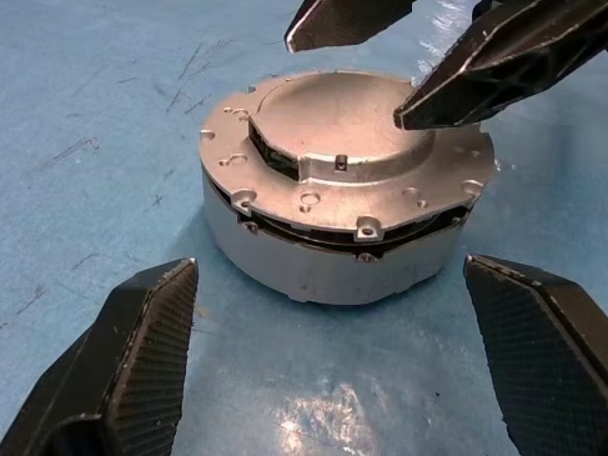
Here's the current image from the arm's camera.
How much distance separates the camera from the surface at 120,339?
Answer: about 0.071m
What is the depth value of the surface at 156,88?
Answer: about 0.249m
At what distance from the camera does the surface at 380,377 appear?
Answer: about 0.144m
